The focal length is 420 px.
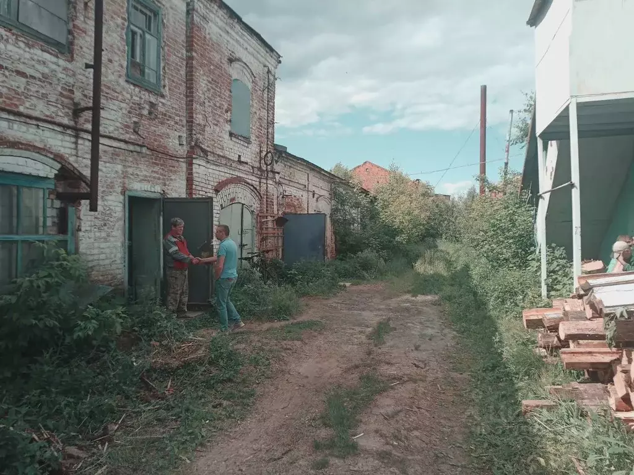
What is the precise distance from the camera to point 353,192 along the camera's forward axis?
61.2 feet

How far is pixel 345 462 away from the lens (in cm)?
319

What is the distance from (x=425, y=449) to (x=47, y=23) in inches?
256

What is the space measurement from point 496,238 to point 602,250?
6.24ft

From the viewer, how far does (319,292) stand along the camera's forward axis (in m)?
10.2

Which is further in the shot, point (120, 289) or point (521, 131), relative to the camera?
point (521, 131)

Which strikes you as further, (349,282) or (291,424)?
(349,282)

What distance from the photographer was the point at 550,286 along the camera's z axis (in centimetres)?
680

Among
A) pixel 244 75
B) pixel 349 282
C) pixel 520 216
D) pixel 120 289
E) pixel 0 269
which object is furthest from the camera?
pixel 349 282

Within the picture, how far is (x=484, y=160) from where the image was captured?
19.5 metres

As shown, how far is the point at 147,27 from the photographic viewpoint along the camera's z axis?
24.1ft

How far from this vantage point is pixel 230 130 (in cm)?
964

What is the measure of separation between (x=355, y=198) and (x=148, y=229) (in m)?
11.9

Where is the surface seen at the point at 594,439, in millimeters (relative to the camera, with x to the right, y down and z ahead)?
(1974, 1440, 3023)

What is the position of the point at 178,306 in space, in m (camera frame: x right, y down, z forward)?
(-2.35, 1.17, 7.20)

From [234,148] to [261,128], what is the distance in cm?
164

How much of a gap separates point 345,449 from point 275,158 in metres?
9.63

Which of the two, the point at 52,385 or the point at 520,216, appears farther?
the point at 520,216

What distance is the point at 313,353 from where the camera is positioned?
19.1 feet

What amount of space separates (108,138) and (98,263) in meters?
1.86

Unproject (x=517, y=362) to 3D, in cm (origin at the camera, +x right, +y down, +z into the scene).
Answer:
(223, 139, 473)

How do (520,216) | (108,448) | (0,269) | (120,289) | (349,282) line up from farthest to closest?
1. (349,282)
2. (520,216)
3. (120,289)
4. (0,269)
5. (108,448)

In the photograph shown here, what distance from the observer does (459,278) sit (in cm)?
1183
